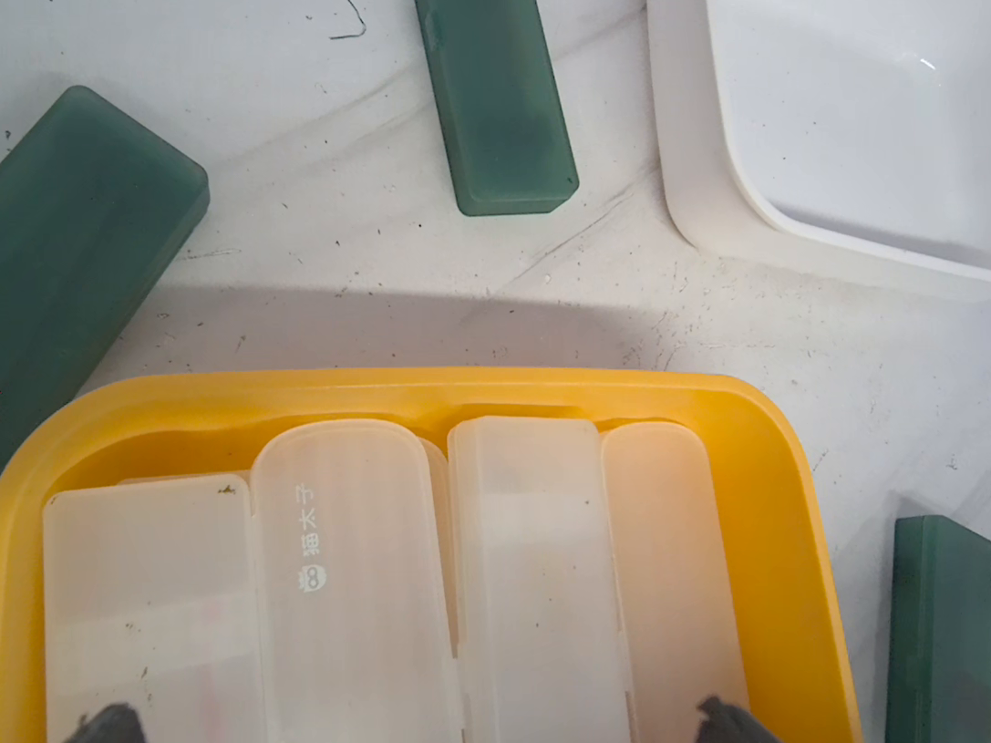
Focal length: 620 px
**Could you work out how far sideways the hand needs to shift to line up with the round logo at (x=314, y=579)?**
I need to move sideways to line up with the round logo at (x=314, y=579), and the move is 0.045 meters left.

**if the hand moves 0.065 meters straight ahead, does it still fall short of the round logo at (x=314, y=579)**
Yes

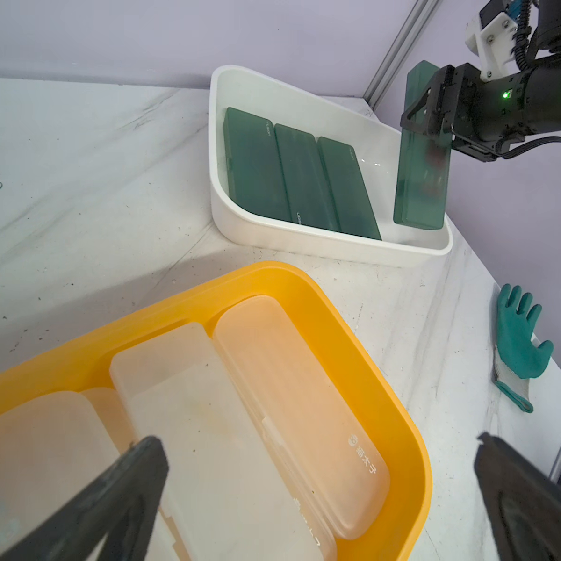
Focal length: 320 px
**Could you work out how far sideways the hand needs to shift to line up with the white bin at (x=322, y=249)?**
I need to move sideways to line up with the white bin at (x=322, y=249), and the move is 0.006 meters left.

**if the hand moves 0.7 meters straight ahead, does it still fall short of the dark green pencil case at (x=422, y=189)**
No

